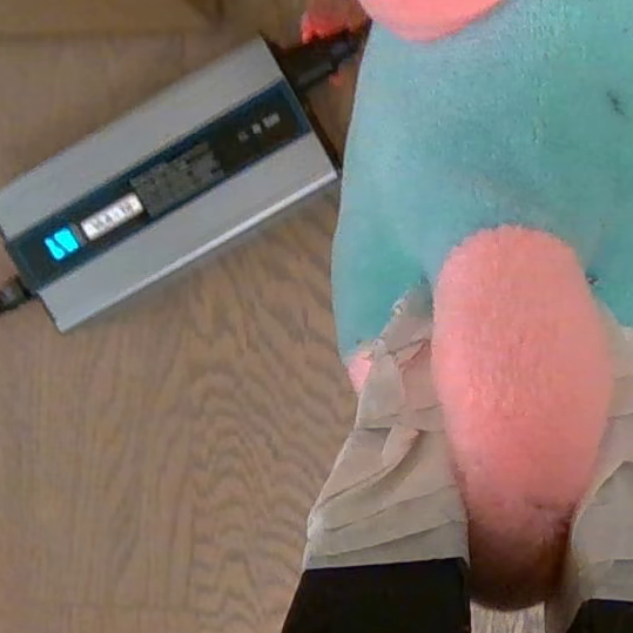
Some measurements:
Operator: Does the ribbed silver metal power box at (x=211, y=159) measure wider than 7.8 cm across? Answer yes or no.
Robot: Yes.
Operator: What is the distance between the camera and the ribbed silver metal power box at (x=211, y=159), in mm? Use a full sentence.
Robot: The distance between the lens and the ribbed silver metal power box at (x=211, y=159) is 501 mm.
